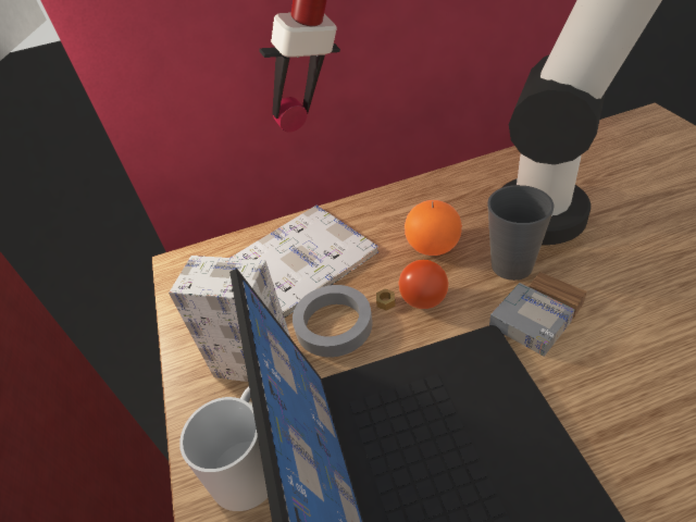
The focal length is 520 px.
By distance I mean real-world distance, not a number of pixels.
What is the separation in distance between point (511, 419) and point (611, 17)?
17.67 inches

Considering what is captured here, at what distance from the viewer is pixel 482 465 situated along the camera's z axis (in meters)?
0.539

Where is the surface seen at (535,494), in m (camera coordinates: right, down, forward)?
(0.185, 0.231, 0.514)

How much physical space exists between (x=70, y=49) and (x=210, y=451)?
2.073 feet

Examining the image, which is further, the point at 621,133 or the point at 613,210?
the point at 621,133

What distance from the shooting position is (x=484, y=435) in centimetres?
56.4

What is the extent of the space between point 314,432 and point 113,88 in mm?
663

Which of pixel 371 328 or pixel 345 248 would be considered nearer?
pixel 371 328

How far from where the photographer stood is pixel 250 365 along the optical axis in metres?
0.408

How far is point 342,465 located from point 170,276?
0.444 m

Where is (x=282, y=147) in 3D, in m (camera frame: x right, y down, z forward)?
(-0.127, -0.220, 1.008)

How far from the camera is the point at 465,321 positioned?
2.271 feet

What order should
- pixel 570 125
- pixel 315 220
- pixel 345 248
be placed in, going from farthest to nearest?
pixel 315 220 > pixel 345 248 > pixel 570 125

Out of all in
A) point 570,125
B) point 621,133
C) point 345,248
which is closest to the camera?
point 570,125

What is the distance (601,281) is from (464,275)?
183 mm

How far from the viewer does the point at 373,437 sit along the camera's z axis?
57.6cm

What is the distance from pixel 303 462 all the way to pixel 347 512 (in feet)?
0.312

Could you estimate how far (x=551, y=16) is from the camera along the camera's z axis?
3.334 feet

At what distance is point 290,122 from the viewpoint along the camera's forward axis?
2.896 ft

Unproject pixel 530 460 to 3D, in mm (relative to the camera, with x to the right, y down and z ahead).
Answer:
(189, 207, 538)

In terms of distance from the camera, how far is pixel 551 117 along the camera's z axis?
0.645m

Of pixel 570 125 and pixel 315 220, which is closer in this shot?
pixel 570 125

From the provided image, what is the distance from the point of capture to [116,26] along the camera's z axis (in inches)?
31.01
